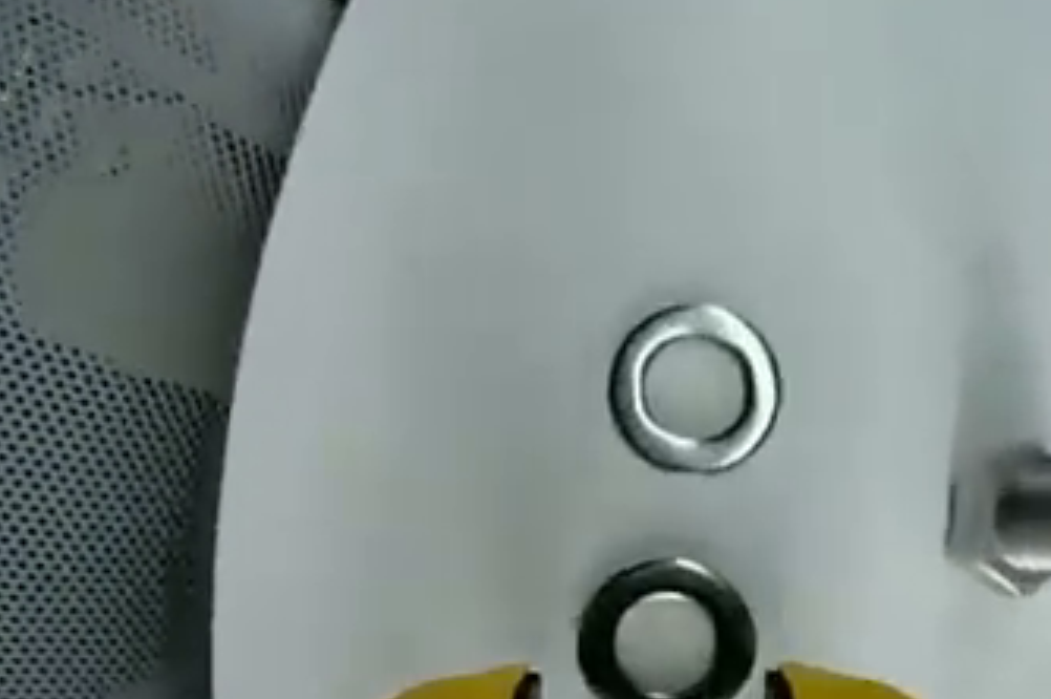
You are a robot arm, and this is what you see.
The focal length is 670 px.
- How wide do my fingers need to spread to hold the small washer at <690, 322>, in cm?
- 3.6 centimetres
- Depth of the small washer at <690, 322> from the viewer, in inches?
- 5.6 inches
